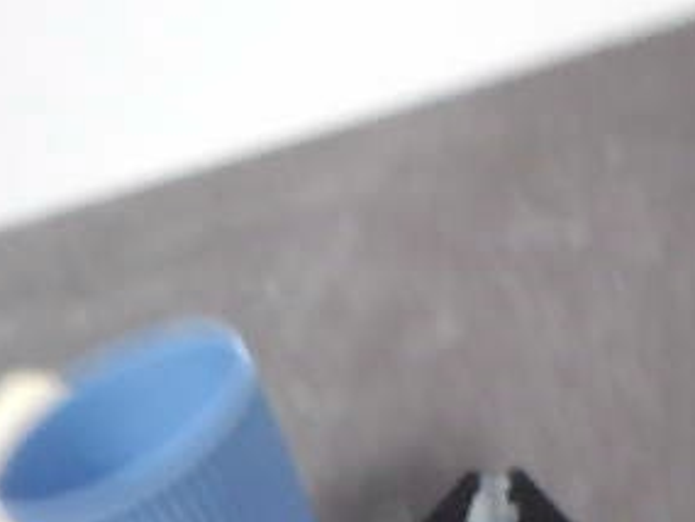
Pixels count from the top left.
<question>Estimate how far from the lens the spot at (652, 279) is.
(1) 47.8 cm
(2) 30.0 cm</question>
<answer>1</answer>
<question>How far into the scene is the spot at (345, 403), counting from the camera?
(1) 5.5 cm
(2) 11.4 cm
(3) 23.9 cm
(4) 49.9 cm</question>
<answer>4</answer>
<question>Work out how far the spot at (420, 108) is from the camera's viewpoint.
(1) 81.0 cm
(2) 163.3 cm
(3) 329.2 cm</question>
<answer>1</answer>
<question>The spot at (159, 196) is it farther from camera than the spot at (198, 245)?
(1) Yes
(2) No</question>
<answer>1</answer>
